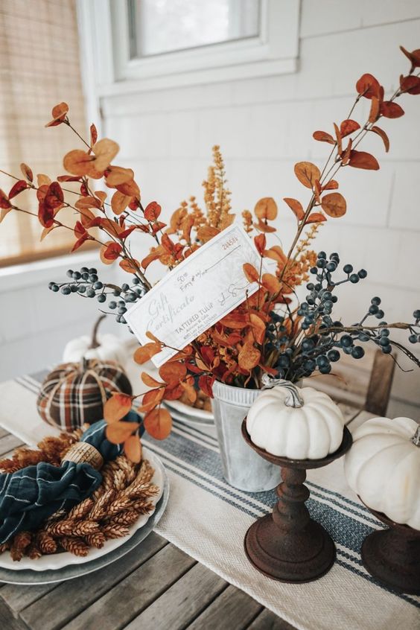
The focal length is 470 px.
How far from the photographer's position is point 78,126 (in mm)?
2051

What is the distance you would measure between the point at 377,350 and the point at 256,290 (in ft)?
2.03

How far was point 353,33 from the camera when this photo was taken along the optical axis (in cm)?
125

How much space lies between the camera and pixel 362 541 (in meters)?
0.69

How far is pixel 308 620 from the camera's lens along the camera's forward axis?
562 millimetres

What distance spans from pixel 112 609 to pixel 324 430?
0.34 meters

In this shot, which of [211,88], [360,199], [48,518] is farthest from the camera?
[211,88]

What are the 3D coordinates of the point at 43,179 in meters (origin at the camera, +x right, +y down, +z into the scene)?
(-0.21, -0.17, 0.58)

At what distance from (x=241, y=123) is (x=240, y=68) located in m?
0.17

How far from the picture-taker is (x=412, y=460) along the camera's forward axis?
1.80 feet

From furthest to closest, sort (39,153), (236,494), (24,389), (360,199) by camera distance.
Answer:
(39,153), (360,199), (24,389), (236,494)

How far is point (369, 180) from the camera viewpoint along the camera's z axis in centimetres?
131

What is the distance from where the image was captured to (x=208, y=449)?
905mm

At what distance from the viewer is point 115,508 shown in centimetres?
66

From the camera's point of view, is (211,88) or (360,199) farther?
(211,88)

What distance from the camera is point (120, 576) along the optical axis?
614 mm

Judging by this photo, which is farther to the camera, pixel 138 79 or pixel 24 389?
pixel 138 79

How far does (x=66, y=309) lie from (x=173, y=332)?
1562 millimetres

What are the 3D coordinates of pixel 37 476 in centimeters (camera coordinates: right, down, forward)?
(-25, 23, 67)

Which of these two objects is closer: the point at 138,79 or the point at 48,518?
the point at 48,518

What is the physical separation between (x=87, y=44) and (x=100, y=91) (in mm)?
200

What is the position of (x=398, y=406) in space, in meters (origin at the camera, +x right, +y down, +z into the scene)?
(0.57, 0.28, 1.42)

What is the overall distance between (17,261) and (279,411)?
1.65 meters
